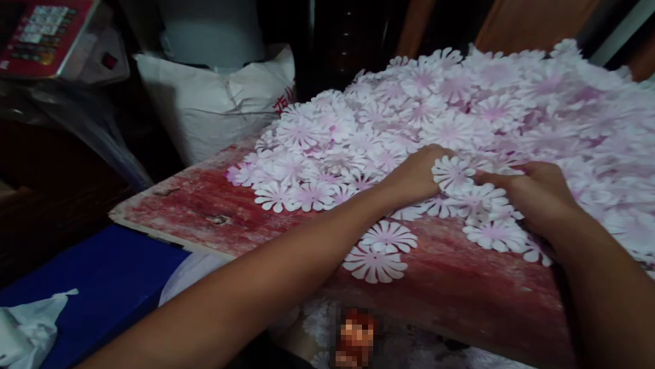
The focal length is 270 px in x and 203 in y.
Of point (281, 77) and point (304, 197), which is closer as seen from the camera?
point (304, 197)

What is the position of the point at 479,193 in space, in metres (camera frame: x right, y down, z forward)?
(0.166, 0.015, 0.304)

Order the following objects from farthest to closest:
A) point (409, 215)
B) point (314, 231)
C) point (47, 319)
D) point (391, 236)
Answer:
point (47, 319)
point (409, 215)
point (391, 236)
point (314, 231)

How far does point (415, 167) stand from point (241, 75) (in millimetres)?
428

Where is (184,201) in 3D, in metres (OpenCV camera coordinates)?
(-0.169, 0.026, 0.309)

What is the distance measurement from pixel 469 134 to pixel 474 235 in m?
0.196

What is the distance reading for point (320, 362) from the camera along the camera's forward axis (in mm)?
492

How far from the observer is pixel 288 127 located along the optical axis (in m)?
0.397

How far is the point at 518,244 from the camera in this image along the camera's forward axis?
268 mm

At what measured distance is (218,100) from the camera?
53.6 centimetres

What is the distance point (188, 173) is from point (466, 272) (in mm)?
366

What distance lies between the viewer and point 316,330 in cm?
55.3

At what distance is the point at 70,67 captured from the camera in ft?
1.136

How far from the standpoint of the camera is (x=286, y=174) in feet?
1.087

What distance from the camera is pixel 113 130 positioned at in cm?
48.4

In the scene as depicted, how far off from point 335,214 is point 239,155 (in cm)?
25.0

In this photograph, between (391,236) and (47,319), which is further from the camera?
(47,319)

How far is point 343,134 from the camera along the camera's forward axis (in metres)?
0.427

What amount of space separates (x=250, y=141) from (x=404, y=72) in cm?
27.5

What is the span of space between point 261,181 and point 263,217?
0.076m

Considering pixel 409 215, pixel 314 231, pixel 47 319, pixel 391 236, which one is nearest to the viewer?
pixel 314 231

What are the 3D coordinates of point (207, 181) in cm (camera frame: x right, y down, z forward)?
(-15.7, -0.4, 35.0)

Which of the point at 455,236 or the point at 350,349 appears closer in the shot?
the point at 455,236
